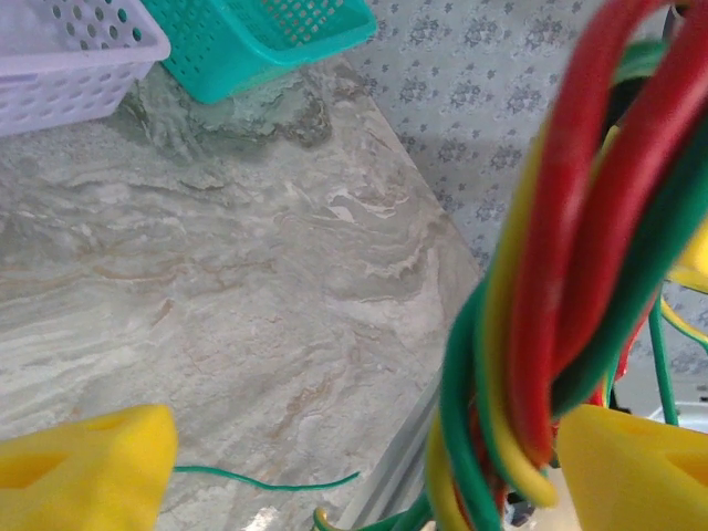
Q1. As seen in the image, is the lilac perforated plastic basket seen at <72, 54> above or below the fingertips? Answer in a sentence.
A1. The lilac perforated plastic basket seen at <72, 54> appears above the fingertips in the image.

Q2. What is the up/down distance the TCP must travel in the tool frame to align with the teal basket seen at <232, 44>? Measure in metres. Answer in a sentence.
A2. The up/down move of the end effector in its own frame that lines it up with the teal basket seen at <232, 44> is 0.082 m up.

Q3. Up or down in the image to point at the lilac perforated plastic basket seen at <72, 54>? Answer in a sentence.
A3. Seen from the hand camera, aiming at the lilac perforated plastic basket seen at <72, 54> calls for a shift up.

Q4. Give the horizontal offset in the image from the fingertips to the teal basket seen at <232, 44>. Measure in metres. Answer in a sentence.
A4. Laterally, the teal basket seen at <232, 44> lies away from the gripper tips by 0.099 m to the left.

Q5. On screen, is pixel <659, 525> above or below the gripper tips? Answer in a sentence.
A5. In the frame, pixel <659, 525> is below the gripper tips.

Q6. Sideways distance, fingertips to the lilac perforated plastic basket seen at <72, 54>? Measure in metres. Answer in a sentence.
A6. In the left-right direction, the lilac perforated plastic basket seen at <72, 54> is displaced from the claw by 0.157 m to the left.

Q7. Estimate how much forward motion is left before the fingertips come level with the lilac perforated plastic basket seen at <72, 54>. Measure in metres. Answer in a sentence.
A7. The remaining forward travel before the fingers are even with the lilac perforated plastic basket seen at <72, 54> is 0.186 m.

